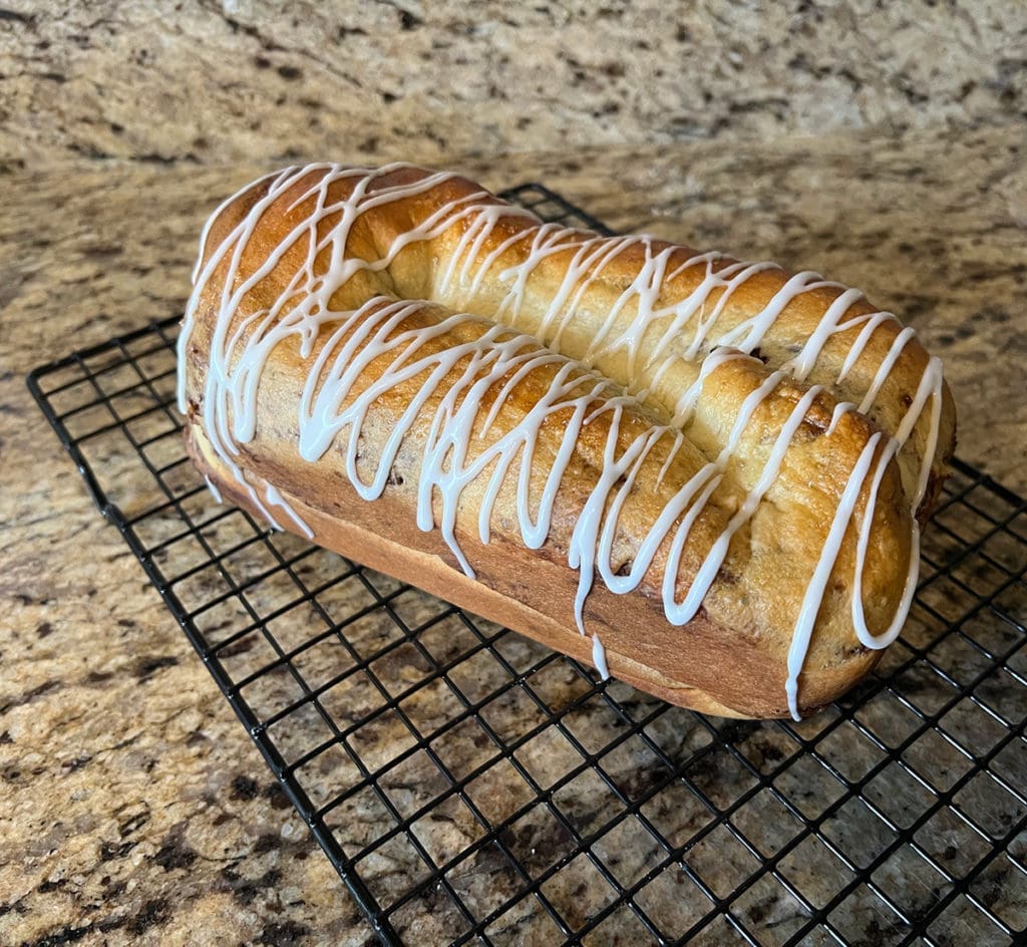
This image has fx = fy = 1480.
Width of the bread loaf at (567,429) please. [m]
About 0.112 m.
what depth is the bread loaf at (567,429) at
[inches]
15.3 in.
